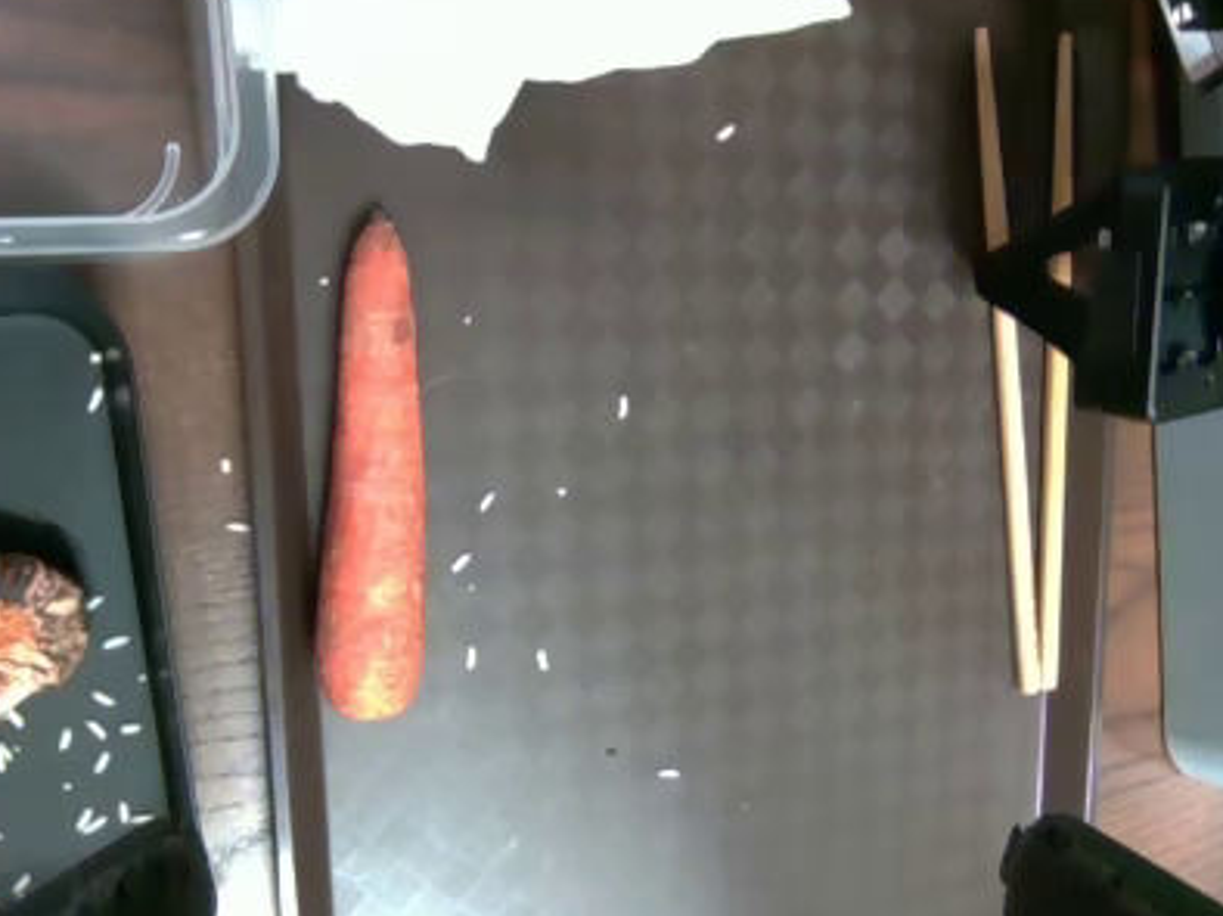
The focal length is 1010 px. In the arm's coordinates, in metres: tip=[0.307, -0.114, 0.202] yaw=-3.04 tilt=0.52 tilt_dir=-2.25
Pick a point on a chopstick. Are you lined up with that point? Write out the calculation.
Chopstick: pixel (1010, 392)
Going straight down, the gripper lands at: (347, 574)
Gap right in the image ≈ 0.240 m
Gap up in the image ≈ 0.054 m
Image right, in the arm's axes = (cos(yaw), sin(yaw)) = (cos(-3.04), sin(-3.04)) = (-0.995, -0.101)
Image up, in the arm's axes = (-sin(yaw), cos(yaw)) = (0.101, -0.995)
Move = gap right × image right + gap up × image up = 0.240 × (-0.995, -0.101) + 0.054 × (0.101, -0.995) = (-0.233, -0.078) m
Target = tip + move = (0.307, -0.114) + (-0.233, -0.078) = (0.074, -0.192) m
Distance to move = √((-0.233)² + (-0.078)²) = 0.246 m
Lined up (within 0.02 m)? 0.246 ≥ 0.02, so no
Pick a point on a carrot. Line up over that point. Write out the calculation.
Carrot: pixel (367, 610)
Going straight down, the gripper lands at: (347, 574)
Gap right in the image ≈ 0.005 m
Gap up in the image ≈ -0.010 m
Image right, in the arm's axes = (cos(yaw), sin(yaw)) = (cos(-3.04), sin(-3.04)) = (-0.995, -0.101)
Image up, in the arm's axes = (-sin(yaw), cos(yaw)) = (0.101, -0.995)
Move = gap right × image right + gap up × image up = 0.005 × (-0.995, -0.101) + (-0.010) × (0.101, -0.995) = (-0.006, 0.009) m
Target = tip + move = (0.307, -0.114) + (-0.006, 0.009) = (0.301, -0.105) m
Distance to move = √((-0.006)² + 0.009²) = 0.011 m
Lined up to begin with (within 0.02 m)? 0.011 < 0.02, so yes
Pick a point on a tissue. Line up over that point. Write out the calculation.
Tissue: pixel (414, 35)
Going straight down, the gripper lands at: (347, 574)
Gap right in the image ≈ 0.017 m
Gap up in the image ≈ 0.139 m
Image right, in the arm's axes = (cos(yaw), sin(yaw)) = (cos(-3.04), sin(-3.04)) = (-0.995, -0.101)
Image up, in the arm's axes = (-sin(yaw), cos(yaw)) = (0.101, -0.995)
Move = gap right × image right + gap up × image up = 0.017 × (-0.995, -0.101) + 0.139 × (0.101, -0.995) = (-0.003, -0.140) m
Target = tip + move = (0.307, -0.114) + (-0.003, -0.140) = (0.304, -0.254) m
Distance to move = √((-0.003)² + (-0.140)²) = 0.140 m
Lined up to begin with (within 0.02 m)? 0.140 ≥ 0.02, so no
